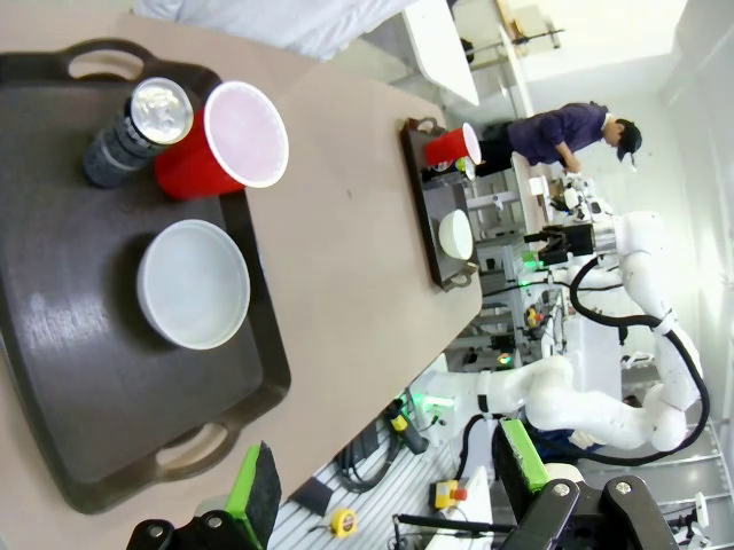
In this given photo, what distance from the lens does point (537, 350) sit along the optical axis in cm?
253.4

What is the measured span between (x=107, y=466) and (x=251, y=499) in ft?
0.94

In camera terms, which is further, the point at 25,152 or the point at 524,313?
the point at 524,313

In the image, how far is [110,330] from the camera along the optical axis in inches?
12.17

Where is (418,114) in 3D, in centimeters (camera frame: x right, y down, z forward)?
(12.5, -40.8, 95.4)

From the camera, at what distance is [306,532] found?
0.66 meters

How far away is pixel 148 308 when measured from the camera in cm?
29.4

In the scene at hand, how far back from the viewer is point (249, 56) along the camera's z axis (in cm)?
48.9

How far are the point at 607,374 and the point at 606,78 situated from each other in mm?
3211

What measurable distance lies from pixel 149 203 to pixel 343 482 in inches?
25.61

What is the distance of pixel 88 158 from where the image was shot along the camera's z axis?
0.28m

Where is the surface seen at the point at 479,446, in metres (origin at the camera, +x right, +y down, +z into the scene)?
(0.391, 0.568, 1.323)

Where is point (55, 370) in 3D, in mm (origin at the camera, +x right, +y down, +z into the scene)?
(-246, 71, 259)

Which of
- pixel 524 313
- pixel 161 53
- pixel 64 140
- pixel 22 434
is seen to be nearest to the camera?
pixel 22 434

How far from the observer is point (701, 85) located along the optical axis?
9.301ft

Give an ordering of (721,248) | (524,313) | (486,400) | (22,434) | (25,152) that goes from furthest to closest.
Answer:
1. (721,248)
2. (524,313)
3. (486,400)
4. (25,152)
5. (22,434)

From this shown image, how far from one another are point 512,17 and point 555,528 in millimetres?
4615

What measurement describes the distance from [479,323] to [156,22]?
9.447 ft

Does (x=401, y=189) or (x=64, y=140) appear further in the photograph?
(x=401, y=189)

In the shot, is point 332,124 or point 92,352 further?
point 332,124

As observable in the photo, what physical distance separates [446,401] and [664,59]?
14.696ft

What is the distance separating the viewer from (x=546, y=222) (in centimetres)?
265.7

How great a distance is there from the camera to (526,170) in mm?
2350
